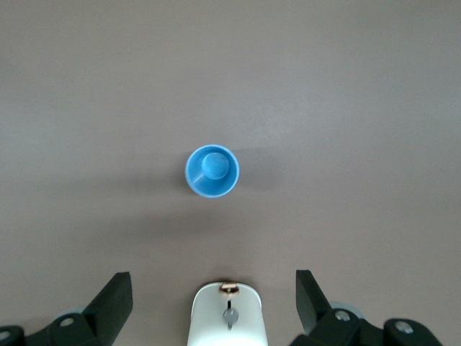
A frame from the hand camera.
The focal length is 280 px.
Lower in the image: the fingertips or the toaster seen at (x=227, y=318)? In the image, the toaster seen at (x=227, y=318) appears lower than the fingertips.
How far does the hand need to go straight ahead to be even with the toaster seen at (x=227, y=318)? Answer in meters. That'd be 0.250 m.
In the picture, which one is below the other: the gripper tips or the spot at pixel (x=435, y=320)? In the picture, the spot at pixel (x=435, y=320) is below the gripper tips.
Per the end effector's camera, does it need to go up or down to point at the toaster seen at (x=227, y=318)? Down.
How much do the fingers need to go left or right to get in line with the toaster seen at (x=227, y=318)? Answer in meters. Approximately 0.005 m right.
